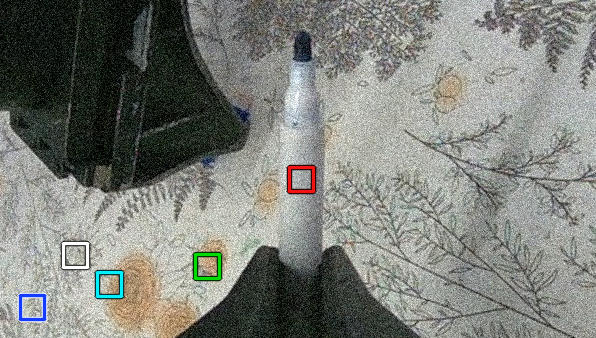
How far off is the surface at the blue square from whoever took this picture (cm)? 36.7 cm
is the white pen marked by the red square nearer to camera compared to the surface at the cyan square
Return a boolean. True
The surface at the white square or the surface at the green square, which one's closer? The surface at the green square
